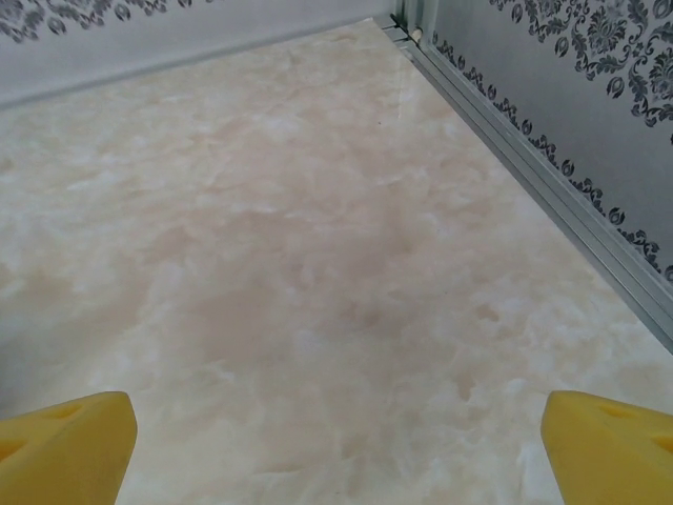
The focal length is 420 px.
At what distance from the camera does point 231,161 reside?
33.0cm

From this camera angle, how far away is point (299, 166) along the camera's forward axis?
1.064ft

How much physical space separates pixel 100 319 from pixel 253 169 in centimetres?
15.1

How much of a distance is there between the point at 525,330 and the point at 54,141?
0.40 meters

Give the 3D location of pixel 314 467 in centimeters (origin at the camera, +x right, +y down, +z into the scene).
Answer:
(-1.1, 10.4, 20.4)

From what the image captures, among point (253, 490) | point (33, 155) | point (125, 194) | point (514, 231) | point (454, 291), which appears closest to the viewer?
point (253, 490)

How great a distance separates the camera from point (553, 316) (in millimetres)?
244

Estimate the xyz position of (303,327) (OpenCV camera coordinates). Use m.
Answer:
(-0.020, 0.042, 0.247)

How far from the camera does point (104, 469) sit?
83 mm

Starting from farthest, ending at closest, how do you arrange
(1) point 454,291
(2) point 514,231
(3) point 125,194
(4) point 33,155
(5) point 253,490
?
(4) point 33,155
(3) point 125,194
(2) point 514,231
(1) point 454,291
(5) point 253,490

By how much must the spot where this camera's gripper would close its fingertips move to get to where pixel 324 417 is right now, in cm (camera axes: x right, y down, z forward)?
(-0.7, 4.9, 12.4)

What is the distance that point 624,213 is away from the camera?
313 mm

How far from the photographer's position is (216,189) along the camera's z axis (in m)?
0.31

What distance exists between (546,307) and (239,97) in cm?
30.8

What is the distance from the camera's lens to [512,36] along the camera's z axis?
1.212ft

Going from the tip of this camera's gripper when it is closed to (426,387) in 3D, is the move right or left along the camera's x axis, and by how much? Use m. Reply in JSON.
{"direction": "right", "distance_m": 0.048}

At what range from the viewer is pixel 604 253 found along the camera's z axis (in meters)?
0.28

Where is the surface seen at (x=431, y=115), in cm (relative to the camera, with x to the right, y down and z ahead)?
(8.1, -12.1, 35.3)

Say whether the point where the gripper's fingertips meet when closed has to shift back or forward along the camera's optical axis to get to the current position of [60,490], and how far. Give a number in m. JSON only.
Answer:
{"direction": "back", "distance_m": 0.023}

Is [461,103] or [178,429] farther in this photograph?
[461,103]

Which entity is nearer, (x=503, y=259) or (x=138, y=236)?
(x=503, y=259)

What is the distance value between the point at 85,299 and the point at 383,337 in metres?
0.19

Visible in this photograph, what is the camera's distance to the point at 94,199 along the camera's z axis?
0.31 metres

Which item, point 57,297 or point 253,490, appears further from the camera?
point 57,297

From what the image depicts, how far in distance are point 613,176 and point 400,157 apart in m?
0.16

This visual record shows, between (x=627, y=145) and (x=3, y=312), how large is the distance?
0.44 m

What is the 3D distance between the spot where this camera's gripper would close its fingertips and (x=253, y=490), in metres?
0.14
